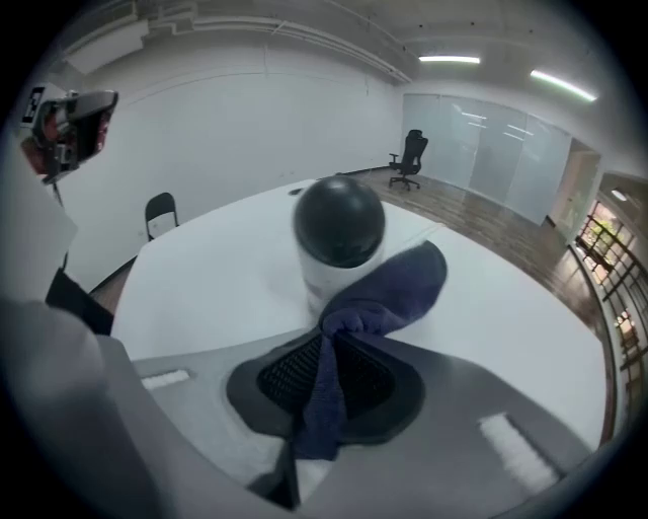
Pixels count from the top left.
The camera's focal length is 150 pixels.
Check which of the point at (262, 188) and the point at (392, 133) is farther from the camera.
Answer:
The point at (392, 133).
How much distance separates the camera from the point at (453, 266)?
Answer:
0.6 ft.
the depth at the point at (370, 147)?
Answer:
10.3 ft.
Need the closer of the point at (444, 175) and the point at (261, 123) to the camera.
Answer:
The point at (261, 123).
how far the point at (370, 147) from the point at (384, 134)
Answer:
2.1 ft.
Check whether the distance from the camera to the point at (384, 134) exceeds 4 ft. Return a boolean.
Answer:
True
